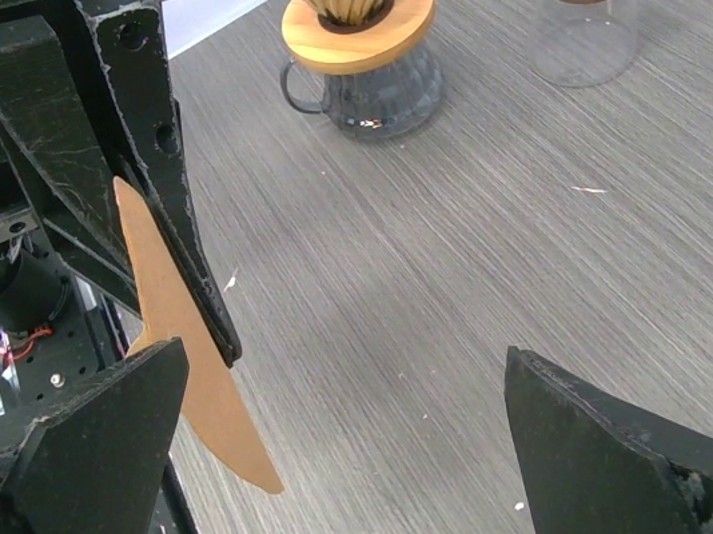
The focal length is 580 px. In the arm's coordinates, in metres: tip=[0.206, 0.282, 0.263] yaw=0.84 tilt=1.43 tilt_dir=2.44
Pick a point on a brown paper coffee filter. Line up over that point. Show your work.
Brown paper coffee filter: pixel (214, 409)
Where the gripper would land: (444, 520)
Offset right in the image ≈ -0.055 m
Offset up in the image ≈ 0.004 m
Image right, in the arm's axes = (cos(yaw), sin(yaw)) = (cos(0.84), sin(0.84)) = (0.667, 0.745)
Image up, in the arm's axes = (-sin(yaw), cos(yaw)) = (-0.745, 0.667)
Move = offset right · image right + offset up · image up = -0.055 · (0.667, 0.745) + 0.004 · (-0.745, 0.667) = (-0.040, -0.038) m
New position = tip + move = (0.206, 0.282) + (-0.040, -0.038) = (0.166, 0.244) m
Distance to move = √((-0.040)² + (-0.038)²) = 0.055 m
Lined up before the move (within 0.02 m)? 0.055 ≥ 0.02, so no
